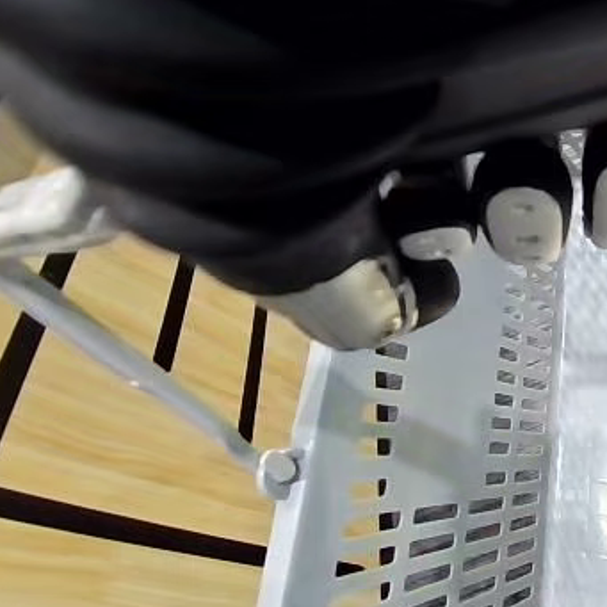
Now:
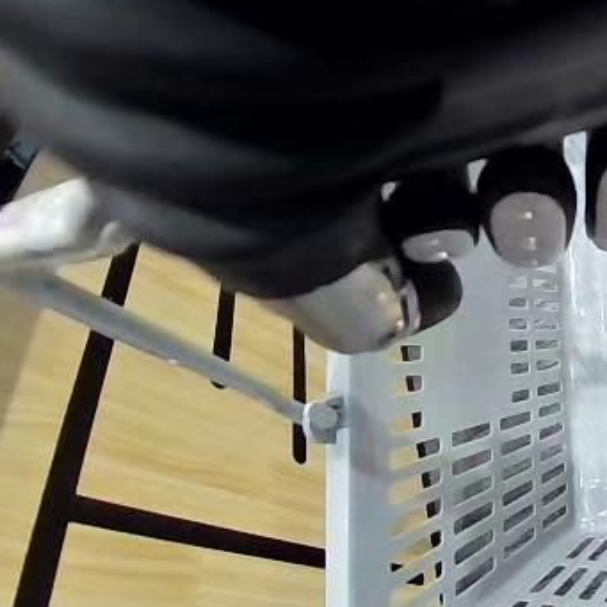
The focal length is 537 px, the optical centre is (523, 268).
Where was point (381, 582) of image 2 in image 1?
out of view
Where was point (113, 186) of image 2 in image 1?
on the gripper
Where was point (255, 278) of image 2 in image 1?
on the gripper
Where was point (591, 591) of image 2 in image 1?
out of view
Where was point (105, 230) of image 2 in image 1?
on the gripper
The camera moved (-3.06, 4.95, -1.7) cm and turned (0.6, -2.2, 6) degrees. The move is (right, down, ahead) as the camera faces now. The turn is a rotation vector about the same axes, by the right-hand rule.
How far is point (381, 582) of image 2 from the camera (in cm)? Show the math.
Same point in image 1: out of view, so can't triangulate
Depth ≈ 20.9 cm
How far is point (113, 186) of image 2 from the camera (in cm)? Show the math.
Same point in image 1: it moves with the camera, so can't triangulate
Depth ≈ 5.7 cm
